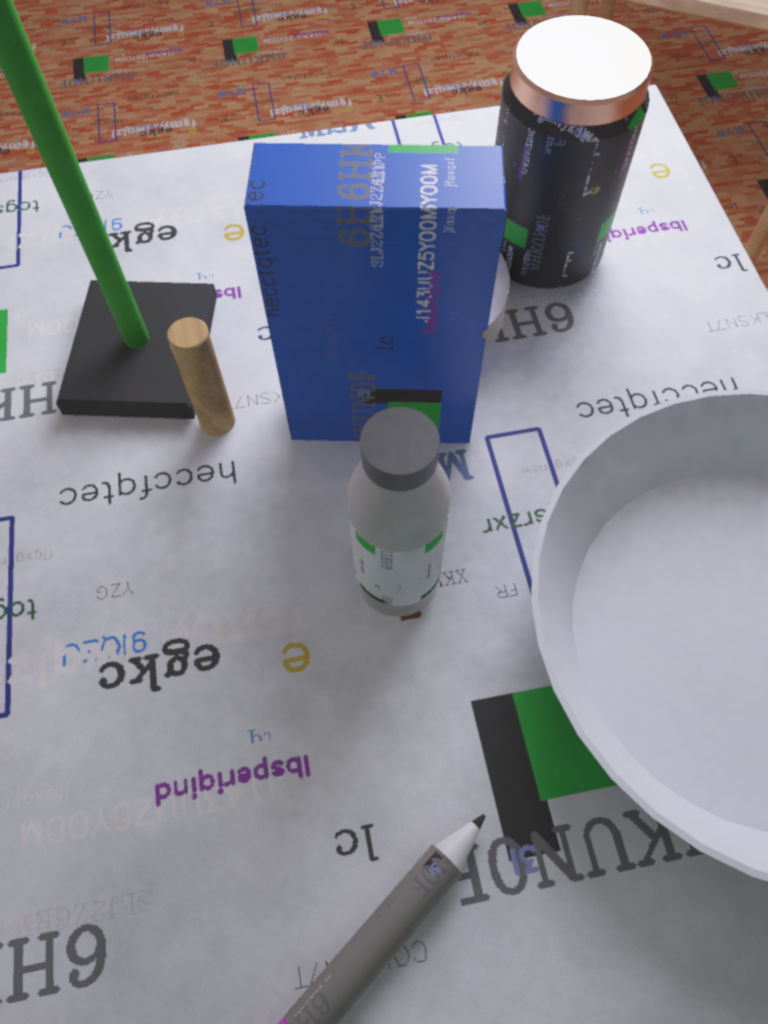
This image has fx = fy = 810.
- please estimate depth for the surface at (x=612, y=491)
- 425mm
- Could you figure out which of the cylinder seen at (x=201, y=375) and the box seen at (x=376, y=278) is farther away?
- the cylinder
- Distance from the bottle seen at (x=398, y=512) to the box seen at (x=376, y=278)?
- 103mm
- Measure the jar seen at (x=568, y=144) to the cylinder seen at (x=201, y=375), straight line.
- 222mm
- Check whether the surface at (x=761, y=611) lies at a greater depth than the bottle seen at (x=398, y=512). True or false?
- true
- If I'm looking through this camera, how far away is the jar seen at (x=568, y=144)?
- 413mm
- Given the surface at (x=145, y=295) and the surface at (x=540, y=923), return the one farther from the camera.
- the surface at (x=145, y=295)
